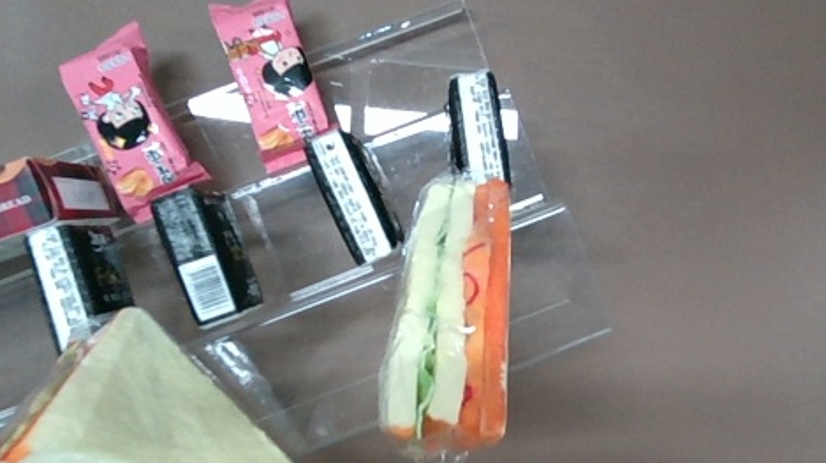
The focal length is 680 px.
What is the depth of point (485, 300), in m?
0.310
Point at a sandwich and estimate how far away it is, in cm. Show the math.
Location: (444, 377)
Opposite edges: (396, 313), (507, 315)
Apparent span = sqrt((507 - 396)^2 + (315 - 313)^2) = 111 px
Physical span: about 5.0 cm
Depth = focal length * physical span / apparent span = 680 * 5.0 / 111 = 30.6 cm
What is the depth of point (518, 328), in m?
0.525
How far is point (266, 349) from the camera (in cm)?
50.9
